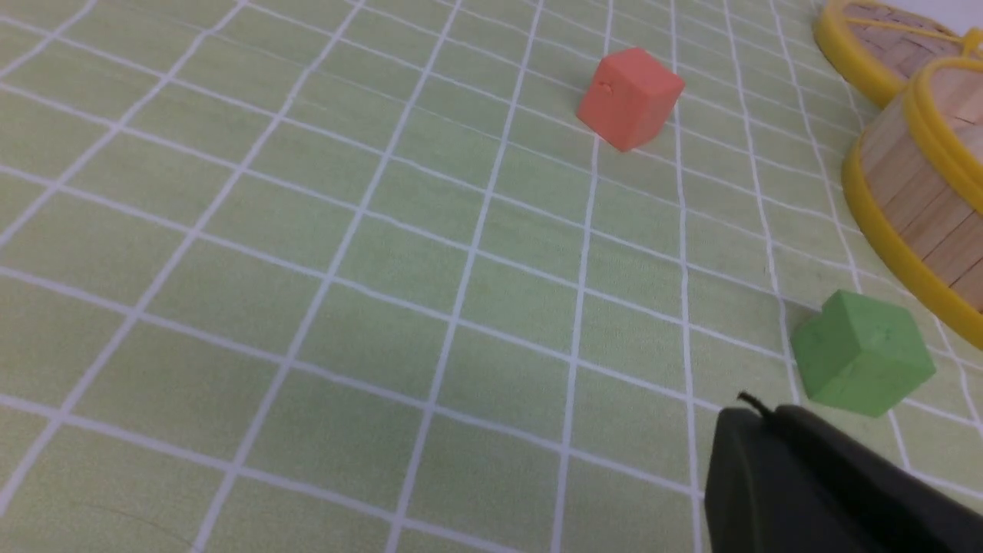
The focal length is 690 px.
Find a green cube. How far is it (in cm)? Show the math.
Position in the image: (858, 346)
Endpoints: (806, 394), (909, 314)
Size in pixels = sqrt((909 - 806)^2 + (394 - 314)^2) = 130 px
Real size: about 5.6 cm
Depth = focal length * real size / size in pixels = 690 * 5.6 / 130 = 29.7 cm
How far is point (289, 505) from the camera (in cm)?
20.4
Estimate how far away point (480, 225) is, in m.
0.310
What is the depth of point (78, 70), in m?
0.294
